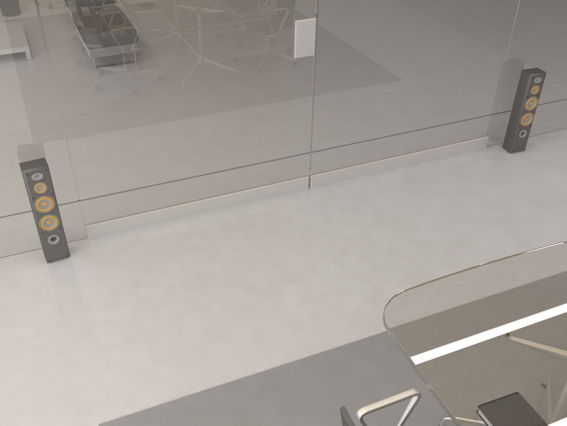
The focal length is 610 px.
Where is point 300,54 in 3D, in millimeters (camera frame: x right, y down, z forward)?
(110, -1064, 4153)

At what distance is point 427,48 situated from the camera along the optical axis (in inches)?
180

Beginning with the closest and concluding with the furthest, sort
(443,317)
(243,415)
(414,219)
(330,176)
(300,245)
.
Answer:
(443,317)
(243,415)
(300,245)
(414,219)
(330,176)

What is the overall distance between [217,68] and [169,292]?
146 cm

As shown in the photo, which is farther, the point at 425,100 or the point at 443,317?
the point at 425,100

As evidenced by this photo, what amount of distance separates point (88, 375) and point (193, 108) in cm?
181

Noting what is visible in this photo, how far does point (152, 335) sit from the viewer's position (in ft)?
11.4

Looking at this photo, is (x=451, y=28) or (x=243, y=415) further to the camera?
(x=451, y=28)

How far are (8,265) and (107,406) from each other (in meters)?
1.44

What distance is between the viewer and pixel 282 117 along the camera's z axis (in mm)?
4374

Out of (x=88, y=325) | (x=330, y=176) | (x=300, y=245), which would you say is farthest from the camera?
(x=330, y=176)

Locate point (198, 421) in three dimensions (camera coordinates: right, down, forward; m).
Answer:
(-0.42, 1.04, 3.01)

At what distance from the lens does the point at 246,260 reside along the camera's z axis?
160 inches

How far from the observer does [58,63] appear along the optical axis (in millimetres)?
3538

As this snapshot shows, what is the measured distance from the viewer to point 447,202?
4.69 meters

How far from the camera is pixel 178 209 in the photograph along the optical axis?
441 cm

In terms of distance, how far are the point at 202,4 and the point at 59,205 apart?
1589 mm

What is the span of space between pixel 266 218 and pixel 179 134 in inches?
34.8

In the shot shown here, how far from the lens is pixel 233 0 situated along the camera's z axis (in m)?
3.78

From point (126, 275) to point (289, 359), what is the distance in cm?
126

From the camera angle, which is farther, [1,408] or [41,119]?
[41,119]

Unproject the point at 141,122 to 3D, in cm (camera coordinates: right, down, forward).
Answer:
(-92, -58, 394)

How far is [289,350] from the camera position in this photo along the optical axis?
11.2ft
